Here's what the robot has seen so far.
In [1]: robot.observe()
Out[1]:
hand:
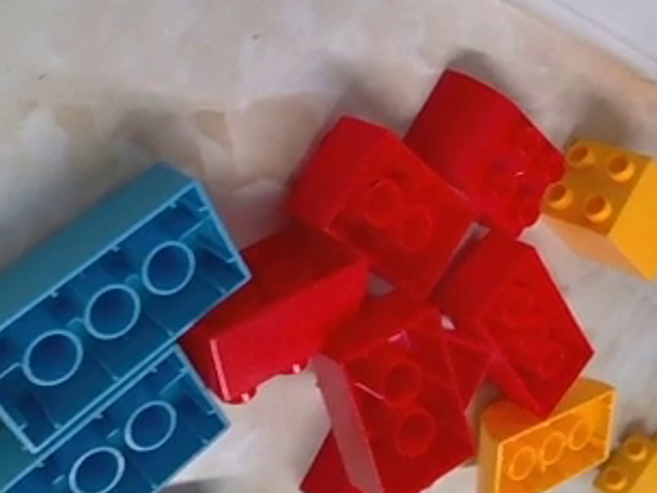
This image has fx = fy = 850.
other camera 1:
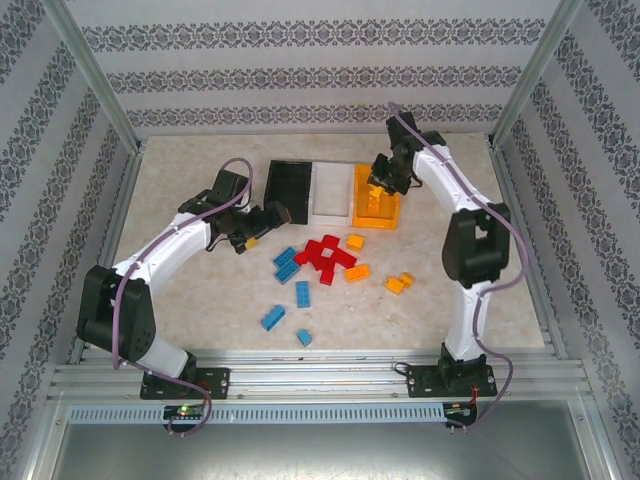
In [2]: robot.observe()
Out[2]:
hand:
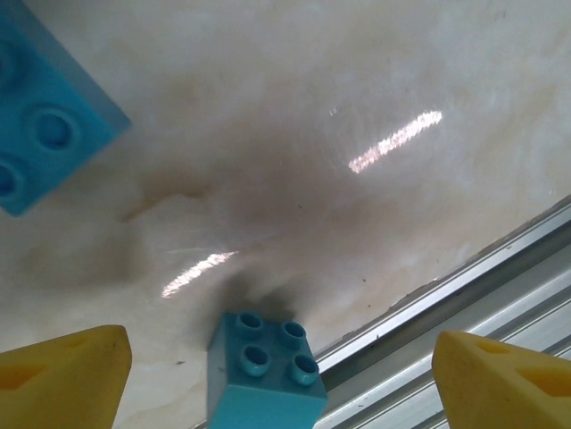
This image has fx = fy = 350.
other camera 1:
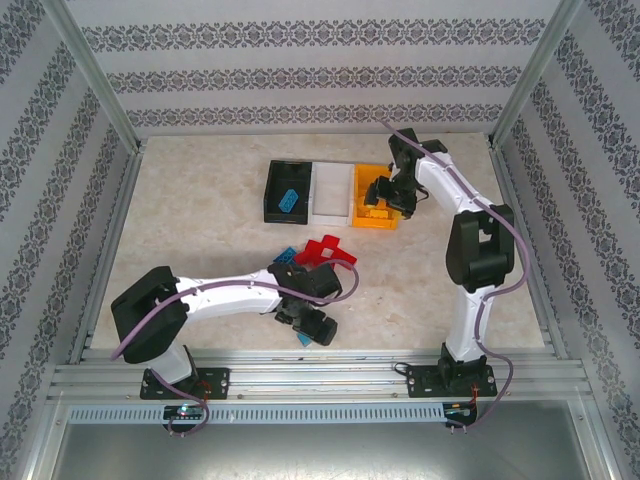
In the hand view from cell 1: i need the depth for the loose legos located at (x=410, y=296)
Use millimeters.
233 mm
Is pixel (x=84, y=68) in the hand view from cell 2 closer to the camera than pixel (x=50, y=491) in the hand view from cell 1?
Yes
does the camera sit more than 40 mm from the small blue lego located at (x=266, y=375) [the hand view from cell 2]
Yes
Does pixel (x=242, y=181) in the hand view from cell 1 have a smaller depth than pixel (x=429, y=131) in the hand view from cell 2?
No
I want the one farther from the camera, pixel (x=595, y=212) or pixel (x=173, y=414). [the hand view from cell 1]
Pixel (x=595, y=212)
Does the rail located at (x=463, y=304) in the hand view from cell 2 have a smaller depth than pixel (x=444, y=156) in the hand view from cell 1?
Yes
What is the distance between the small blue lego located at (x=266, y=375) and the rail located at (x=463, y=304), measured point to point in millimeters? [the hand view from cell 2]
94 mm
